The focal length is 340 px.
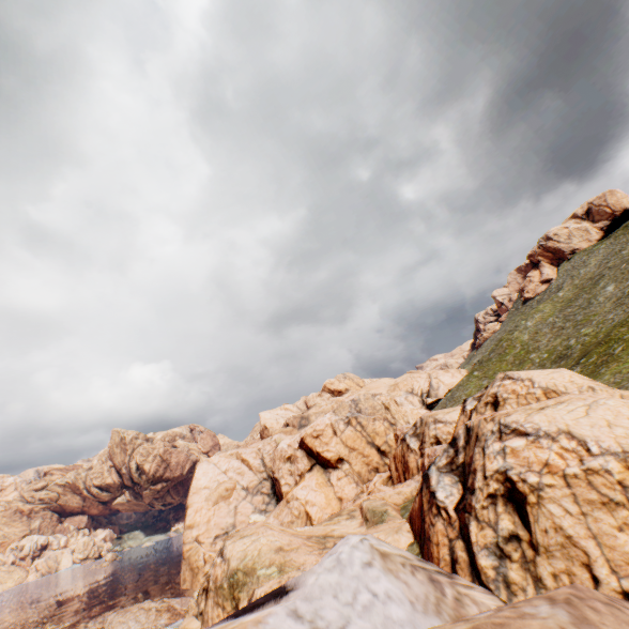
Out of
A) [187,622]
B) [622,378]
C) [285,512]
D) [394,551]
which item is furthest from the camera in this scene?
[285,512]

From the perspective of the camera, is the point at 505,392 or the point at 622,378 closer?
the point at 505,392

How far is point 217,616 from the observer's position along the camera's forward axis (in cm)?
2466

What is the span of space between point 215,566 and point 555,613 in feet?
108

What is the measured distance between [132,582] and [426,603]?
91627 mm

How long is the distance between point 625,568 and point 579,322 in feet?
213

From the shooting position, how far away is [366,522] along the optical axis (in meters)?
32.0

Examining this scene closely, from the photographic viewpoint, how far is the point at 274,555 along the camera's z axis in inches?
1036

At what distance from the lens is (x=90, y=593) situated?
71069 mm

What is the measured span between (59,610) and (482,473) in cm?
8842

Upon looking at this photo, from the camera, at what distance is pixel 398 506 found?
3534 centimetres

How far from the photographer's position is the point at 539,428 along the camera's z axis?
1473 cm

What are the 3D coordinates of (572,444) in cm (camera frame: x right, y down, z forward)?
(986, 499, 1346)

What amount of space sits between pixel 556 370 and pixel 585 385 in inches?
153

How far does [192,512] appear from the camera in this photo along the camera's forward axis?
65.3 m

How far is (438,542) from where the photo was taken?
16350mm

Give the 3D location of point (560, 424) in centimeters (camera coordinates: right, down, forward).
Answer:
(996, 448, 1429)

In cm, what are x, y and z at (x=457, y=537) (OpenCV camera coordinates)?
(625, 984, 1536)

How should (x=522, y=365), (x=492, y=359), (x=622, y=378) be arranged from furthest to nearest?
(x=492, y=359), (x=522, y=365), (x=622, y=378)

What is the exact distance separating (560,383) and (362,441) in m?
43.8

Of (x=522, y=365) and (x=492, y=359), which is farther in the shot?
(x=492, y=359)

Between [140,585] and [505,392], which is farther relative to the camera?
[140,585]

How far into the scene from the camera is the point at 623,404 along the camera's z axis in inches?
569
